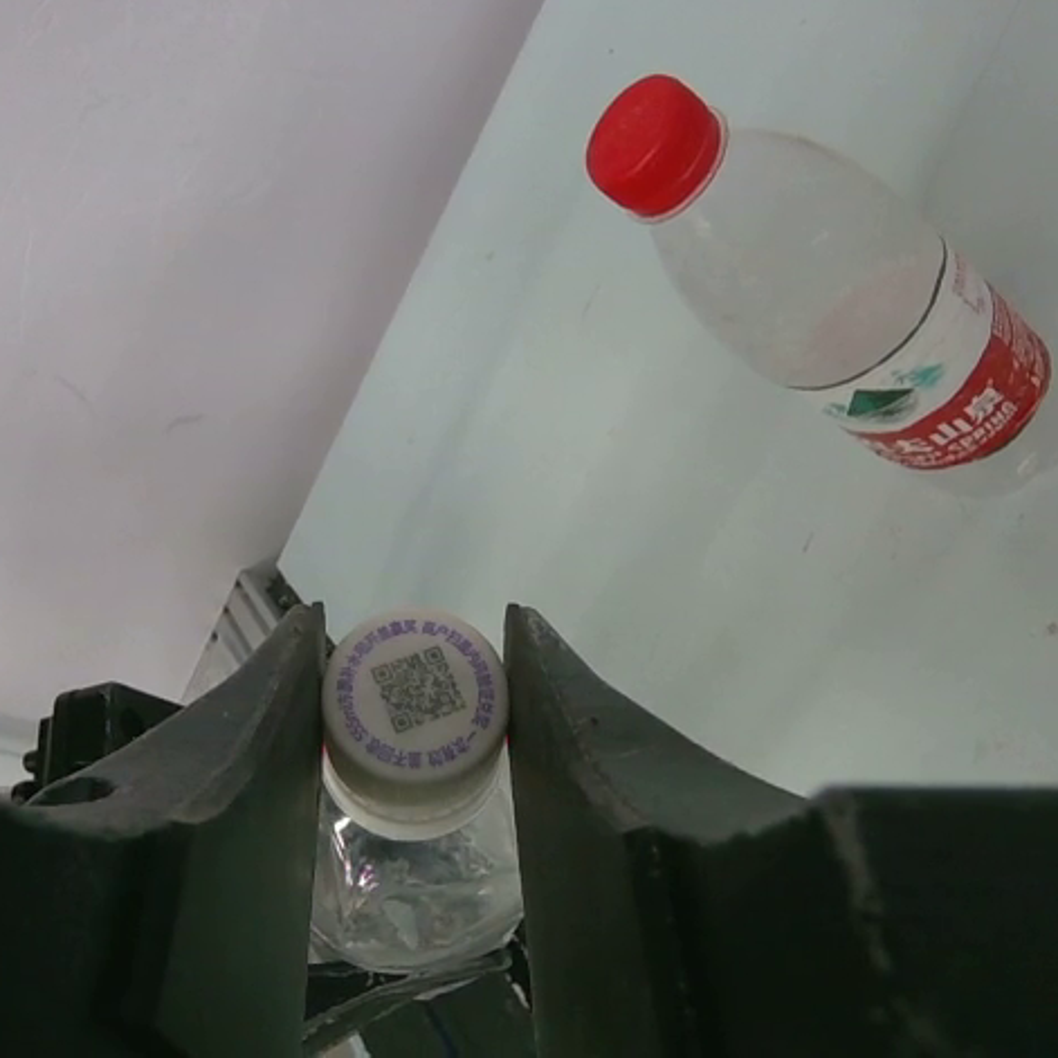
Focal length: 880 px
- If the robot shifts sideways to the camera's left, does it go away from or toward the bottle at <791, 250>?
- away from
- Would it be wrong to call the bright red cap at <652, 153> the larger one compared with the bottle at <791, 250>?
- yes
